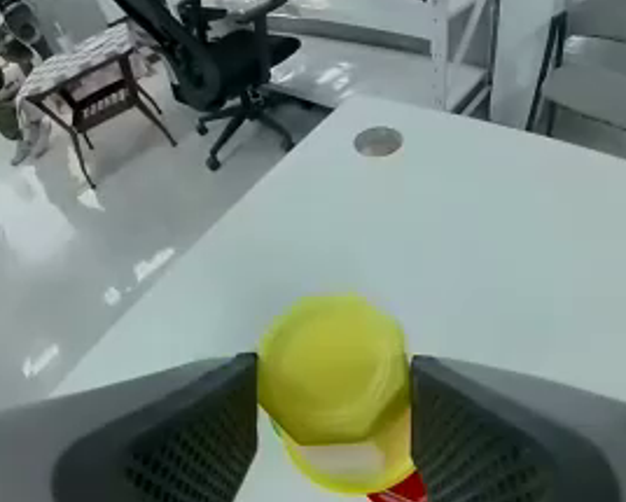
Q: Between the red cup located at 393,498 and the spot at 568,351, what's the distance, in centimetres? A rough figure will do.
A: ~16 centimetres
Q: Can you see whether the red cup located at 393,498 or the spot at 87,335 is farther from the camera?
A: The spot at 87,335
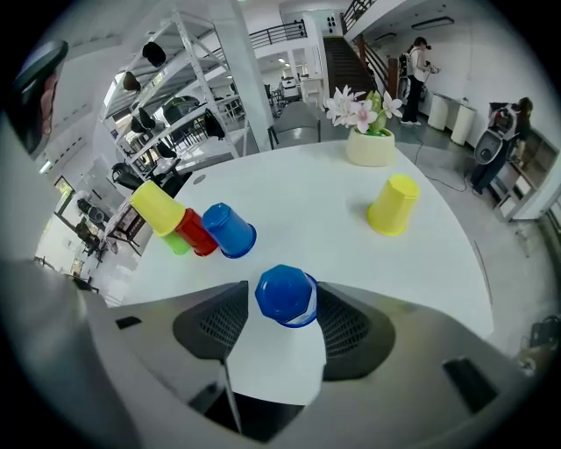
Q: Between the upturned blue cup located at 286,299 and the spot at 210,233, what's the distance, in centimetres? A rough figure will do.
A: ~14 centimetres
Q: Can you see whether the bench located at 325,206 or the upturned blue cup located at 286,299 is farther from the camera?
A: The bench
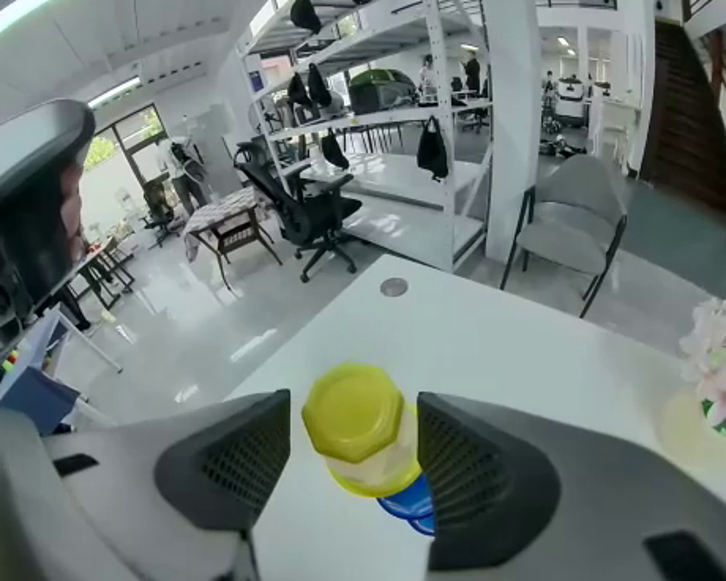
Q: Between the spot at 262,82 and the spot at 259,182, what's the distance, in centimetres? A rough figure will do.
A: ~471 centimetres
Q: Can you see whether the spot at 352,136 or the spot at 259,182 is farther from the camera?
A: The spot at 352,136
